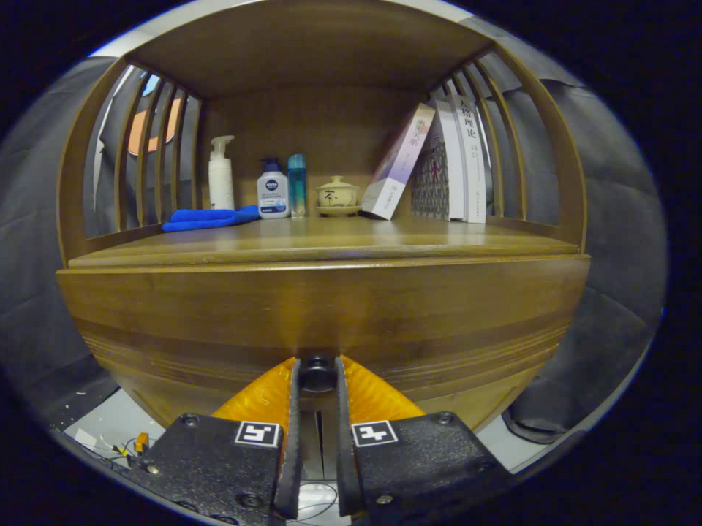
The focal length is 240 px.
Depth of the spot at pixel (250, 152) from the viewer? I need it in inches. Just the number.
16
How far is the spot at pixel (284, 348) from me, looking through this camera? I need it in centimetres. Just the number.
15
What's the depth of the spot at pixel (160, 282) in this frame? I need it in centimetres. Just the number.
12
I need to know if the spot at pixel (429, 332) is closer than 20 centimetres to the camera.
yes
